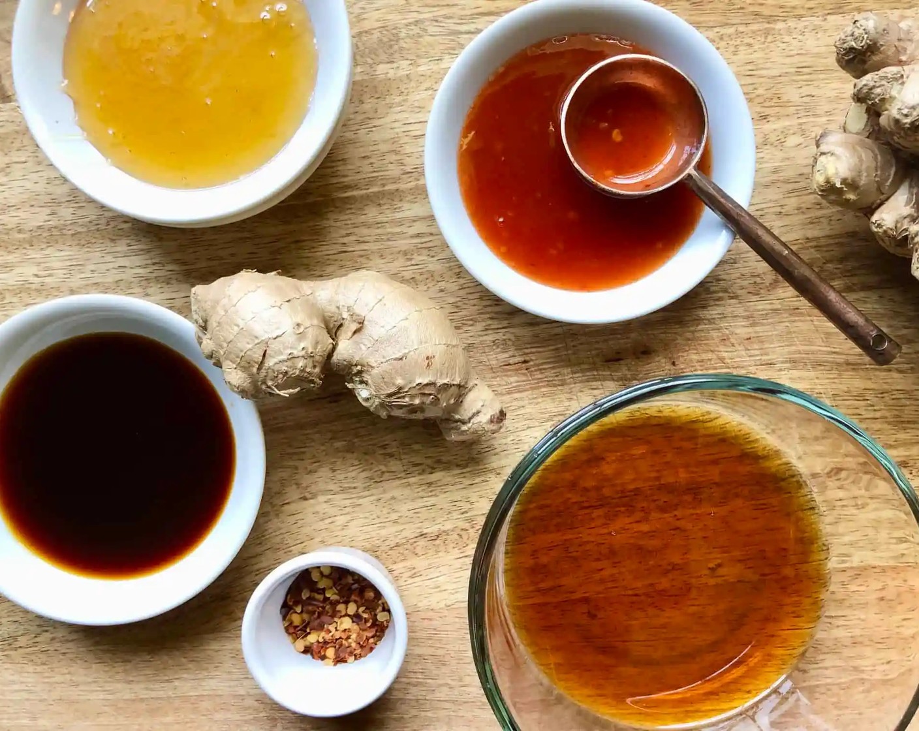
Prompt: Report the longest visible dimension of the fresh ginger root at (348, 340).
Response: 3.9 in, roughly.

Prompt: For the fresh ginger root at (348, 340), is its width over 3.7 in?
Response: nope

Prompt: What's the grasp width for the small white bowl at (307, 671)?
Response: Roughly 2.0 in.

